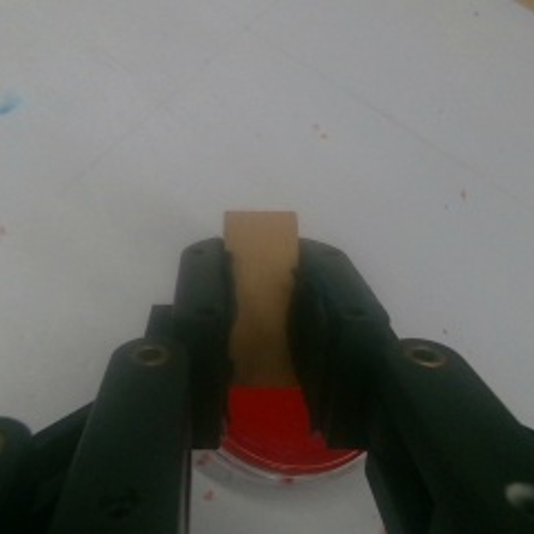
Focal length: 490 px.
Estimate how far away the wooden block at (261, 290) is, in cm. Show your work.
Actual span ≈ 3.6 cm
Edge pixels: (261, 212), (261, 386)
Span in the image = 386 − 212 = 174 px
Depth = focal length × actual span ÷ span in the image = 490 × 3.6 ÷ 174 = 10.1 cm
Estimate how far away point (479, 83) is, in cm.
26.3
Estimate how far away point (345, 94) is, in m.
0.241
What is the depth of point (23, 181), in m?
0.189
